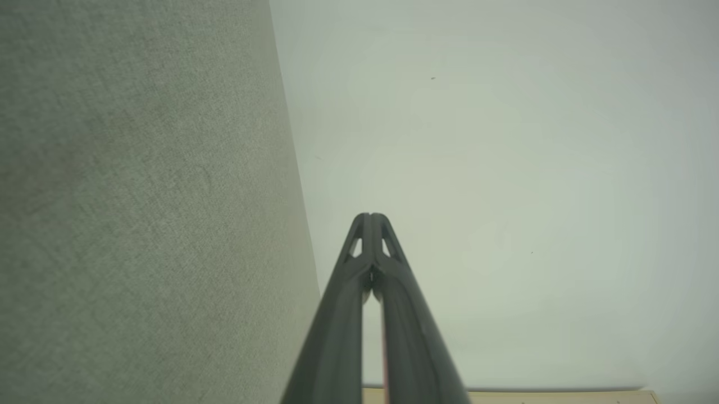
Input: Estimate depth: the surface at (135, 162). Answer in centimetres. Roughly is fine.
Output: 14 cm.
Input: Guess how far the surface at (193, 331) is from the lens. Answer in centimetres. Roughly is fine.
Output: 19 cm.
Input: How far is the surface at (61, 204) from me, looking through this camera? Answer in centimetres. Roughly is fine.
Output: 11 cm.
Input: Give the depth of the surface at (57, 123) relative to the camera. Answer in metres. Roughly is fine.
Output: 0.11 m.
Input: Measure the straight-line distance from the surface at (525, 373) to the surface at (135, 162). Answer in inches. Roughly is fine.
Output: 51 in.
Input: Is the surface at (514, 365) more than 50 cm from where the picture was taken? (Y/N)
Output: Y.
